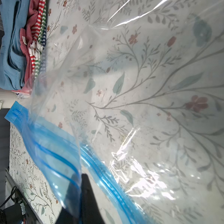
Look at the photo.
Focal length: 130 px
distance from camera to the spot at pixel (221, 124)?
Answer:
137 millimeters
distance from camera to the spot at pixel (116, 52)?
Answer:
195 millimeters
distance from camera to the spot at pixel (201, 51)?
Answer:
144 millimeters
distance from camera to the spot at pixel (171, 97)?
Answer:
157 millimeters
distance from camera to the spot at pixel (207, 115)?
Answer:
142 millimeters
